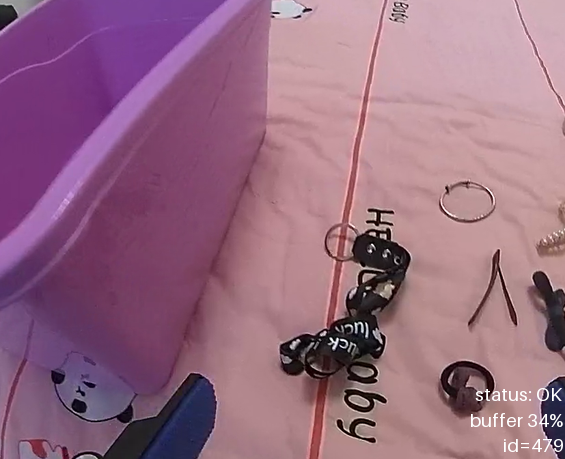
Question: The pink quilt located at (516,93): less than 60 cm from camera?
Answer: Yes

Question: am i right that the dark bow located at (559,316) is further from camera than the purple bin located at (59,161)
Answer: No

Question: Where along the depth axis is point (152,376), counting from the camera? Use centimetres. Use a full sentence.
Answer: Relative to the camera, point (152,376) sits at a depth of 25.1 cm.

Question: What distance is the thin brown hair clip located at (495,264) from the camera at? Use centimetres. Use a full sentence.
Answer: The scene depth at the thin brown hair clip located at (495,264) is 29.9 cm.

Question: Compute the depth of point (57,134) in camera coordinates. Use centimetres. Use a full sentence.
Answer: Looking through the camera, point (57,134) is about 38.9 cm away.

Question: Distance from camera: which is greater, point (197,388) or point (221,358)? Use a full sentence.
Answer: As for point (197,388) and point (221,358), the farther away is point (221,358).

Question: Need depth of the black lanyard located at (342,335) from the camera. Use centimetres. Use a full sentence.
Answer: The image puts the black lanyard located at (342,335) at a depth of 25.0 cm.

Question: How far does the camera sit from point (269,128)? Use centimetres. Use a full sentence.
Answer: The z-distance from the camera to point (269,128) is 43.9 cm.

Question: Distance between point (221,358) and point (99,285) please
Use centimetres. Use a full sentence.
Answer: Point (221,358) and point (99,285) sit about 13.3 cm from each other.

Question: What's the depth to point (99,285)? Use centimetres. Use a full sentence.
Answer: The distance between the lens and point (99,285) is 17.3 cm.

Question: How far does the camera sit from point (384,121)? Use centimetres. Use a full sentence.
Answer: The distance from the camera to point (384,121) is 42.6 cm.

